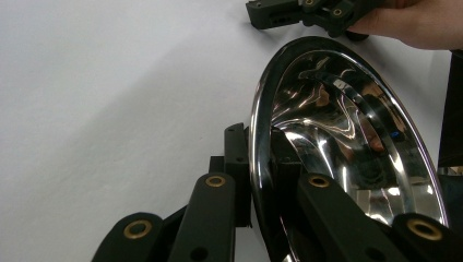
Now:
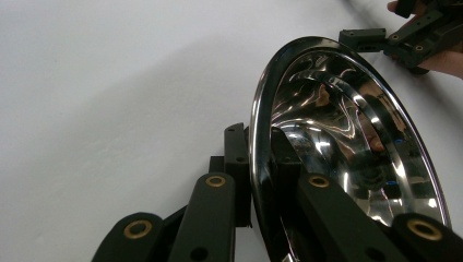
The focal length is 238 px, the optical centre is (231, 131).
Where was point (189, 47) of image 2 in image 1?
[0, 61]
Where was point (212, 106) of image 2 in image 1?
[48, 142]
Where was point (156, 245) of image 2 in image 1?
on the gripper
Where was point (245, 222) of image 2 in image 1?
on the gripper
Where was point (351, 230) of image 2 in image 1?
on the gripper
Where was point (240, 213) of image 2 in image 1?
on the gripper
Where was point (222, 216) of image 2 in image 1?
on the gripper
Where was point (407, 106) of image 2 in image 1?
hidden
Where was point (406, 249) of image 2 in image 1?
on the gripper
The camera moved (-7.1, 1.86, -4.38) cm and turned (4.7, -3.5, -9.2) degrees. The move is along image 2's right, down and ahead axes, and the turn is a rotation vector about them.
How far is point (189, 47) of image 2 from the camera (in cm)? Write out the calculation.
Match in image 1: (0, 61)
Lens distortion: small
With the camera's turn undone = (0, 61) rotated by (-4.7, 3.5, 9.2) degrees = (43, 53)
Disparity in x = 43 - 189 = -146 px
Pixels from centre = 43 - 231 = -188 px
Depth = (focal length * move right - pixels from centre * move ahead) / disparity = (238 * (-7.1) - (-188) * (-4.38)) / (-146) = (-1689.8 - 823.44) / (-146) = -2513.24 / (-146) = 17.2 cm
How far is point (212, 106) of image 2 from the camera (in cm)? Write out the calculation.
Match in image 1: (48, 142)
Lens distortion: small
With the camera's turn undone = (48, 142) rotated by (-4.7, 3.5, 9.2) degrees = (69, 134)
Disparity in x = 69 - 212 = -143 px
Pixels from centre = 69 - 231 = -162 px
Depth = (focal length * move right - pixels from centre * move ahead) / disparity = (238 * (-7.1) - (-162) * (-4.38)) / (-143) = (-1689.8 - 709.56) / (-143) = -2399.36 / (-143) = 16.8 cm
